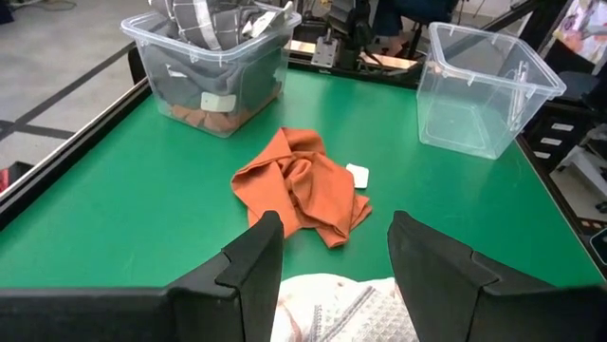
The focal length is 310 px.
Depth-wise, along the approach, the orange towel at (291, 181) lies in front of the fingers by 10.8 in.
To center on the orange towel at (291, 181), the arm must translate left.
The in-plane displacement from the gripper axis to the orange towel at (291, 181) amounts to 1.2 in to the left and 3.6 in down.
